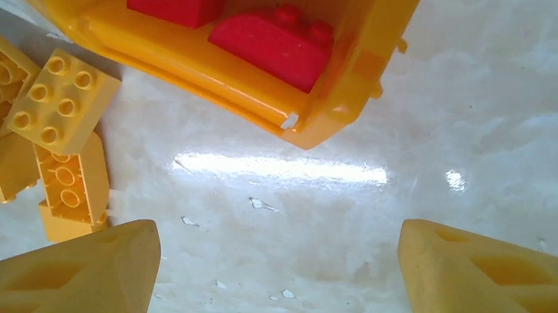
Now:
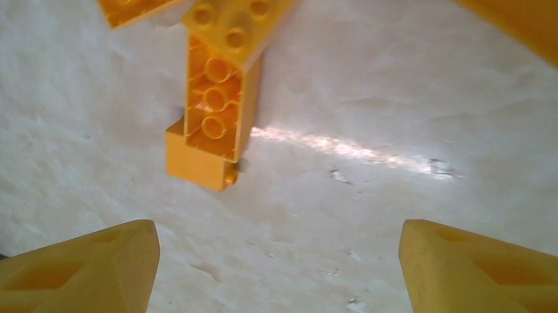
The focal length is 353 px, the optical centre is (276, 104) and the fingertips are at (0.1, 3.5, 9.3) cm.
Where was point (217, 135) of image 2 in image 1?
[74, 204]
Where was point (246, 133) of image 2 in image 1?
[102, 197]
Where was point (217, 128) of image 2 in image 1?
[73, 198]
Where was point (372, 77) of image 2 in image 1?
[185, 140]
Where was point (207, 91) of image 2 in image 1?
[57, 170]
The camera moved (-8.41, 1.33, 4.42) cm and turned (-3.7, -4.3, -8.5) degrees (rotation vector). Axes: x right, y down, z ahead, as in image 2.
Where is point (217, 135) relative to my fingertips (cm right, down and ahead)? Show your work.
In image 1: (74, 204)
Lens distortion: small
Without the rotation = (74, 204) rotated by (3.7, 4.3, 8.5) degrees = (100, 149)
Parallax in x = 100 - 217 = -117 px
Pixels from centre = 100 - 276 = -176 px
Depth = (focal length * move right - pixels from centre * move ahead) / parallax = (353 * (-8.41) - (-176) * 4.42) / (-117) = (-2968.73 - (-777.92)) / (-117) = -2190.81 / (-117) = 18.7 cm
Right of the camera = (x - centre x) * depth / focal length = (217 - 276) * 18.7 / 353 = -3.1 cm
Down from the camera = (y - centre y) * depth / focal length = (135 - 104) * 18.7 / 353 = 1.6 cm
From the fingertips = (right, down, depth) - fingertips = (-3.1, 1.6, 18.7) - (0.1, 3.5, 9.3) = (-3.2, -1.9, 9.4) cm
Would closing now pinch that exact spot? no
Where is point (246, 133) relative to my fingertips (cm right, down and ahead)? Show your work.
In image 1: (102, 197)
Lens distortion: small
Without the rotation = (102, 197) rotated by (3.7, 4.3, 8.5) degrees = (126, 147)
Parallax in x = 126 - 246 = -120 px
Pixels from centre = 126 - 276 = -150 px
Depth = (focal length * move right - pixels from centre * move ahead) / parallax = (353 * (-8.41) - (-150) * 4.42) / (-120) = (-2968.73 - (-663)) / (-120) = -2305.73 / (-120) = 19.2 cm
Right of the camera = (x - centre x) * depth / focal length = (246 - 276) * 19.2 / 353 = -1.6 cm
Down from the camera = (y - centre y) * depth / focal length = (133 - 104) * 19.2 / 353 = 1.6 cm
From the fingertips = (right, down, depth) - fingertips = (-1.6, 1.6, 19.2) - (0.1, 3.5, 9.3) = (-1.7, -1.9, 9.9) cm
Would closing now pinch that exact spot? no
